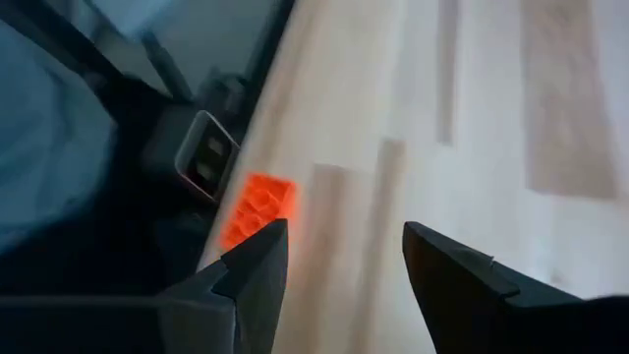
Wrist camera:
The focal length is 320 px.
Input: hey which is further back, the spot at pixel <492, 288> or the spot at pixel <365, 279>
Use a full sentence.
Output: Between the spot at pixel <492, 288> and the spot at pixel <365, 279>, the one lying at greater depth is the spot at pixel <365, 279>.
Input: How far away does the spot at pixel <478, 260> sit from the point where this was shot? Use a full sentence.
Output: Looking through the camera, the spot at pixel <478, 260> is about 7 centimetres away.
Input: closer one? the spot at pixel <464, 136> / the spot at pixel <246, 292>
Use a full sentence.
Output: Checking the spot at pixel <464, 136> against the spot at pixel <246, 292>, the one with less depth is the spot at pixel <246, 292>.
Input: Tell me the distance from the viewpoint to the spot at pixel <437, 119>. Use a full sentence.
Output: The spot at pixel <437, 119> appears at a camera distance of 22 centimetres.
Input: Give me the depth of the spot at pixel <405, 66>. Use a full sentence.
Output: The camera is separated from the spot at pixel <405, 66> by 25 centimetres.
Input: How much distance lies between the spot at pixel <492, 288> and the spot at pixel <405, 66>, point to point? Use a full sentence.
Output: The distance of the spot at pixel <492, 288> from the spot at pixel <405, 66> is about 22 centimetres.
